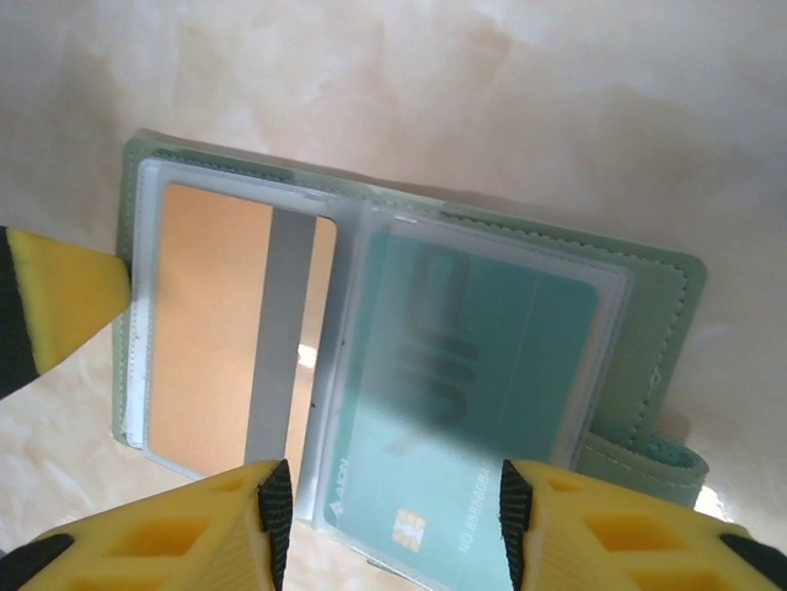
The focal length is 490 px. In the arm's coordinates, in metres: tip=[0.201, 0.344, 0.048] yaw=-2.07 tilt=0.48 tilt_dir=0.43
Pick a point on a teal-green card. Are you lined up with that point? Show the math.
Teal-green card: at (480, 357)
Going straight down, the gripper lands at: (443, 420)
Gap right in the image ≈ 0.009 m
Gap up in the image ≈ 0.017 m
Image right, in the arm's axes = (cos(yaw), sin(yaw)) = (cos(-2.07), sin(-2.07)) = (-0.479, -0.878)
Image up, in the arm's axes = (-sin(yaw), cos(yaw)) = (0.878, -0.479)
Move = gap right · image right + gap up · image up = 0.009 · (-0.479, -0.878) + 0.017 · (0.878, -0.479) = (0.011, -0.016) m
Goal = tip + move = (0.201, 0.344) + (0.011, -0.016) = (0.212, 0.328) m
Length of the move = √(0.011² + (-0.016)²) = 0.019 m
Lined up (within 0.02 m)? 0.019 < 0.02, so yes
